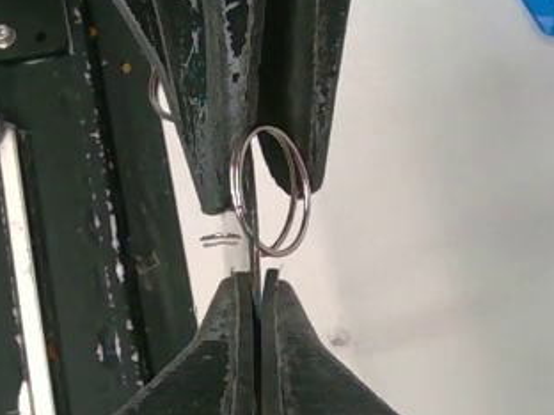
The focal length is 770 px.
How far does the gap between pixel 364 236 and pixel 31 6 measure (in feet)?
0.789

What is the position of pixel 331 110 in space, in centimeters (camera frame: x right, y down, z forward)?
(0.9, -1.6, 13.0)

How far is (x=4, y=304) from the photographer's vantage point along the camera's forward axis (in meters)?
0.418

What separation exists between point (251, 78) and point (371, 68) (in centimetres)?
36.3

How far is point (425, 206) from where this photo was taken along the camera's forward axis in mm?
457

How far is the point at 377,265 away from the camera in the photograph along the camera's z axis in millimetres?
447

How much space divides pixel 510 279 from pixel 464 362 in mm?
57

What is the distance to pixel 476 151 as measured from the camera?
0.467 meters

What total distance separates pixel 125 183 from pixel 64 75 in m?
0.074

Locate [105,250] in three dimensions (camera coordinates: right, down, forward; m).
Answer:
(-0.097, 0.025, 0.432)

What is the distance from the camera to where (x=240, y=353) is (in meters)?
0.102

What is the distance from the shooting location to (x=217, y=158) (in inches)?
5.36

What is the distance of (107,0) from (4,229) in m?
0.162

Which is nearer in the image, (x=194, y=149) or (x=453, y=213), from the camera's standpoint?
(x=194, y=149)

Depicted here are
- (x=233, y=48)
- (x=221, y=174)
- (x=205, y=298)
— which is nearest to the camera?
(x=233, y=48)

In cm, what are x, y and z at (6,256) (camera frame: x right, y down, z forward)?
(-15.1, 2.7, 42.3)

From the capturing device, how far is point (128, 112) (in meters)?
0.465

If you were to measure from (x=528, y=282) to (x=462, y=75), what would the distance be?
13.3 centimetres

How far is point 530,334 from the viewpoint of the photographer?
0.445 metres

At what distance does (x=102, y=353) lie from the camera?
42.0 centimetres

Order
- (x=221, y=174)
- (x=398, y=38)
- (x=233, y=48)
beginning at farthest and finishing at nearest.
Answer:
(x=398, y=38) → (x=221, y=174) → (x=233, y=48)

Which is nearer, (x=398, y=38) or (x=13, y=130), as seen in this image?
(x=13, y=130)

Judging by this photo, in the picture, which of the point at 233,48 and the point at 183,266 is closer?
the point at 233,48
